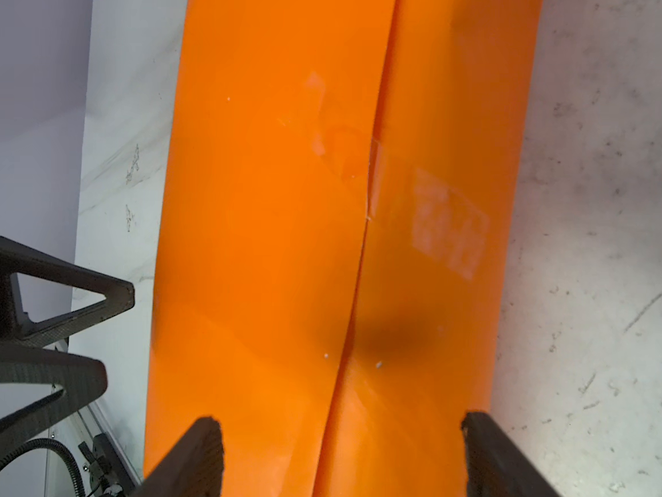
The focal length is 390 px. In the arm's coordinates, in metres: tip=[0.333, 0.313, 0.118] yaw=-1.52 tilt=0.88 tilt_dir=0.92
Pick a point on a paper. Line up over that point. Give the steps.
Paper: at (341, 419)
Where the gripper would land: (394, 399)
Offset right in the picture ≈ -0.014 m
Offset up in the picture ≈ -0.007 m
Picture right, in the arm's axes = (cos(yaw), sin(yaw)) = (cos(-1.52), sin(-1.52)) = (0.051, -0.999)
Picture up, in the arm's axes = (-sin(yaw), cos(yaw)) = (0.999, 0.051)
Move = offset right · picture right + offset up · picture up = -0.014 · (0.051, -0.999) + (-0.007) · (0.999, 0.051) = (-0.008, 0.014) m
New position = tip + move = (0.333, 0.313) + (-0.008, 0.014) = (0.325, 0.327) m
Distance to move = √((-0.008)² + 0.014²) = 0.016 m
Lined up already (within 0.02 m)? 0.016 < 0.02, so yes
